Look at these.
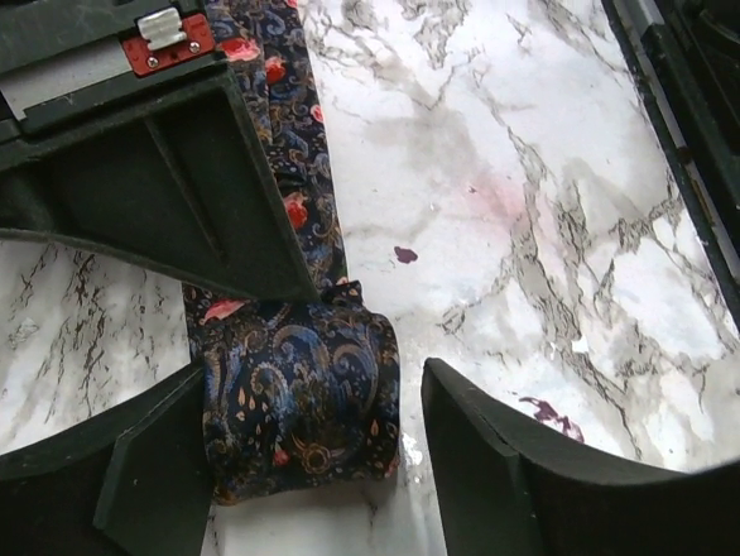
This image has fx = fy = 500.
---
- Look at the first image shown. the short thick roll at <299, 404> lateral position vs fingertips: 3 mm to the left.
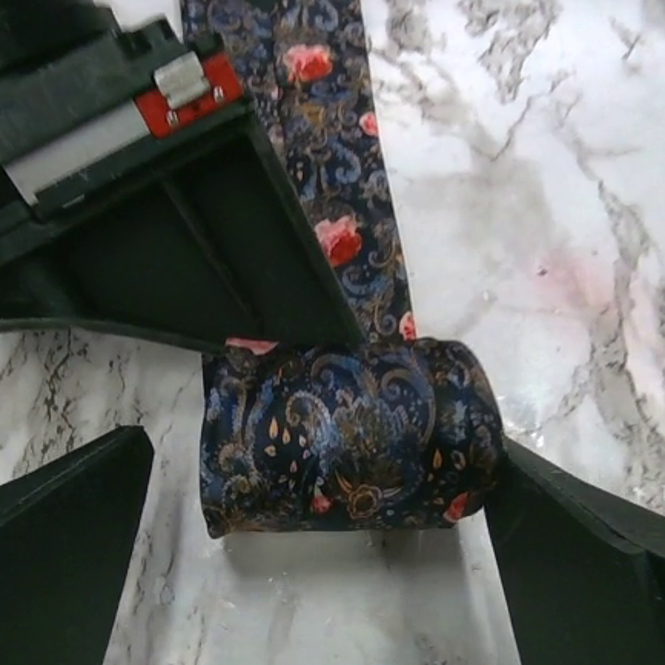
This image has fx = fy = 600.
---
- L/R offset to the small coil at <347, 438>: 10 mm to the right.
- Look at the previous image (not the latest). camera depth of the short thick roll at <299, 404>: 123 mm.
